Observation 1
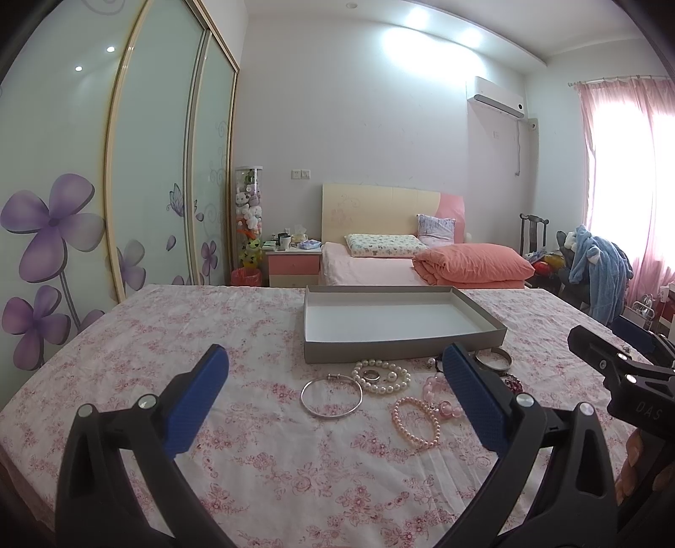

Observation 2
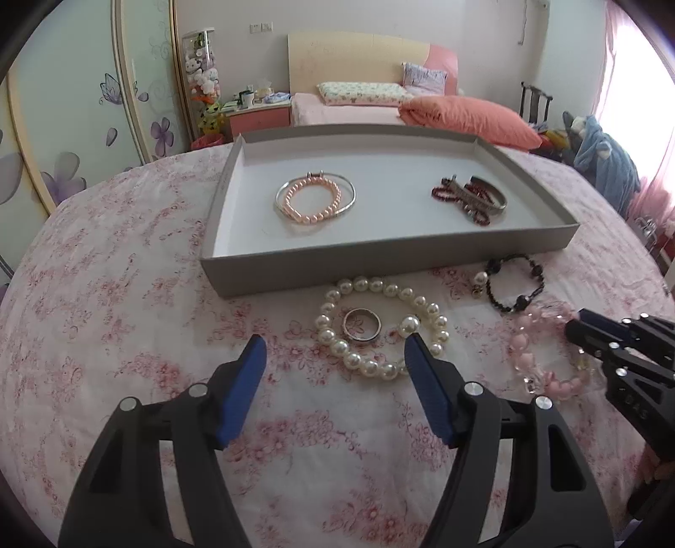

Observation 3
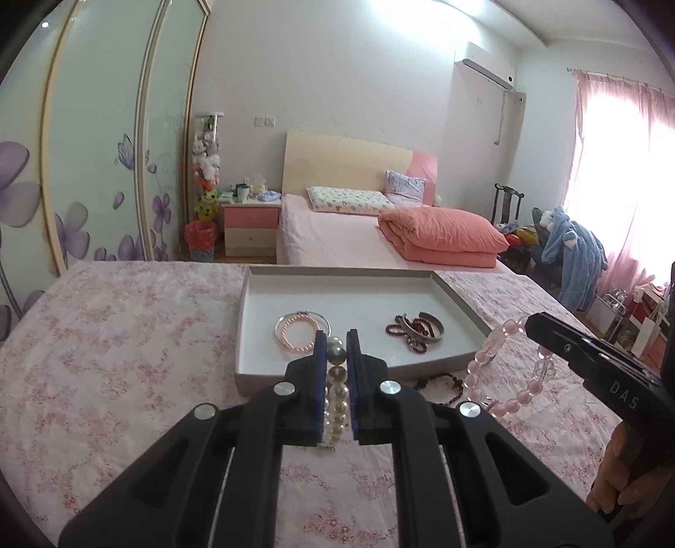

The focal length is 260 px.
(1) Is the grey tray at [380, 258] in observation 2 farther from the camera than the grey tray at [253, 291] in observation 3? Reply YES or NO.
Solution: NO.
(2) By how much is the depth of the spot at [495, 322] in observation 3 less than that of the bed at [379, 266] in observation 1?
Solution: 1.43 m.
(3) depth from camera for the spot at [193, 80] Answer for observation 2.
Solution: Around 1.27 m.
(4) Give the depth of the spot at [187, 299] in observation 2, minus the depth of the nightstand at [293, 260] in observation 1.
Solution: -1.98 m.
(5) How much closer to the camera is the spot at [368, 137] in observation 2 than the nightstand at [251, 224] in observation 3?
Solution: 1.63 m.
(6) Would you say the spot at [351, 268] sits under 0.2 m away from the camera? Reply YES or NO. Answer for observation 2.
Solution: YES.
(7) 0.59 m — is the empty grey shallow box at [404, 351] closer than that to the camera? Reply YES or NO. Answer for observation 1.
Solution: YES.
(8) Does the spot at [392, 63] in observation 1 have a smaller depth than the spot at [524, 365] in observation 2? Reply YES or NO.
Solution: NO.
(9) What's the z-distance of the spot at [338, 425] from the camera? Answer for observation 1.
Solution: Around 0.23 m.
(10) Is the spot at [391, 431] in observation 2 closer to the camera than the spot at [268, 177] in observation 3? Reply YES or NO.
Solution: YES.
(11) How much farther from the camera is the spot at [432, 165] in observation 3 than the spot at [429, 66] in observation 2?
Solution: 0.73 m.
